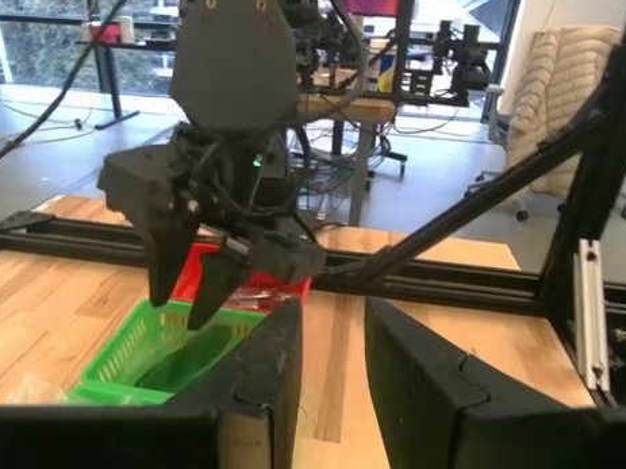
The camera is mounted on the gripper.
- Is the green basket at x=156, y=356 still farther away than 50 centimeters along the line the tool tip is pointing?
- No
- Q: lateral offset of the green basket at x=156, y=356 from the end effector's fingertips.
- The lateral shift required before the jaws line up with the green basket at x=156, y=356 is 15.1 centimeters left.
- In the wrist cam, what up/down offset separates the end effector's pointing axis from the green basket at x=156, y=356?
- For the arm to point straight at the green basket at x=156, y=356, its up/down shift in the gripper's own frame is 19.6 centimeters down.
